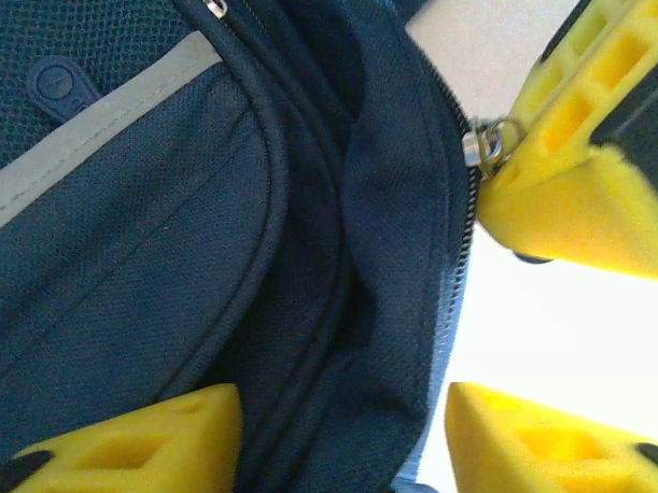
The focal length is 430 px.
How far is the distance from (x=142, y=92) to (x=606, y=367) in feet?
0.717

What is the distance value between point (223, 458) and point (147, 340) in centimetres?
3.1

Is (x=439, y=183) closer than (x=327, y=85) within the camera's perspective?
Yes

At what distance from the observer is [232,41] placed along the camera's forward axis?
109mm

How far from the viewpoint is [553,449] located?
72mm

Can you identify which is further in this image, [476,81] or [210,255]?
[476,81]

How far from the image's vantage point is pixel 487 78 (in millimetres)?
213

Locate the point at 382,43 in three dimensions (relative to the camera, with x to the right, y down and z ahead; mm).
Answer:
(12, -45, 94)

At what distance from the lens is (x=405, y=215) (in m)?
0.090

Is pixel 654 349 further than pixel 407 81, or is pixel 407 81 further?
pixel 654 349

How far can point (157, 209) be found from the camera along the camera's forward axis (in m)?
0.102

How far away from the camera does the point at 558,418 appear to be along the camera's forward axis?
0.237 ft

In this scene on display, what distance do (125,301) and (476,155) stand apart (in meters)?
0.085

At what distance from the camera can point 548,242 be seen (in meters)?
0.086

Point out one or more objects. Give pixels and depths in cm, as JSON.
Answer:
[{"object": "dark navy student bag", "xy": [153, 238], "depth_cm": 10.1}]

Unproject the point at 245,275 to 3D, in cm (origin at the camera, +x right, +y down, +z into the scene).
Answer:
(-2.0, 0.7, 10.0)

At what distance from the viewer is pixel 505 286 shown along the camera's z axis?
7.60 inches

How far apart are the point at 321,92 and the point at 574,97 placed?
0.064 metres
